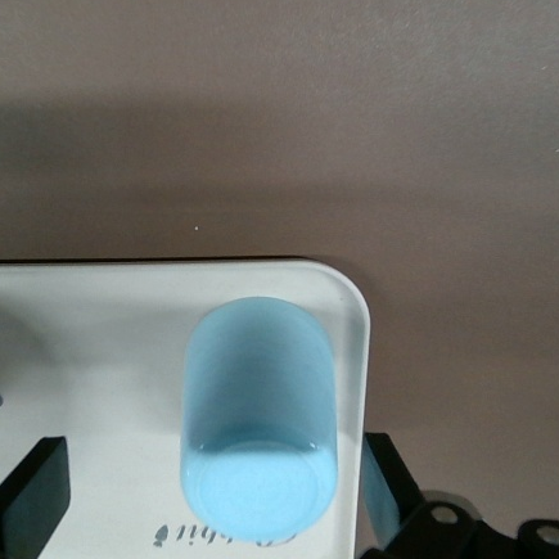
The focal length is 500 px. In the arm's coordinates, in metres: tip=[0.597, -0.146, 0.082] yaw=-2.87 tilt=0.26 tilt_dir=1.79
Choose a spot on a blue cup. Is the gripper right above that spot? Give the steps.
Blue cup: at (258, 450)
Going straight down, the gripper lands at: (220, 417)
Offset right in the image ~ 0.013 m
Offset up in the image ~ -0.004 m
Image right, in the arm's axes = (cos(yaw), sin(yaw)) = (cos(-2.87), sin(-2.87)) = (-0.963, -0.268)
Image up, in the arm's axes = (-sin(yaw), cos(yaw)) = (0.268, -0.963)
Move = offset right * image right + offset up * image up = 0.013 * (-0.963, -0.268) + (-0.004) * (0.268, -0.963) = (-0.014, 0.000) m
Goal = tip + move = (0.597, -0.146) + (-0.014, 0.000) = (0.583, -0.146) m
Distance to move = sqrt((-0.014)**2 + 0.000**2) = 0.014 m
Lined up (within 0.02 m)? 0.014 < 0.02, so yes
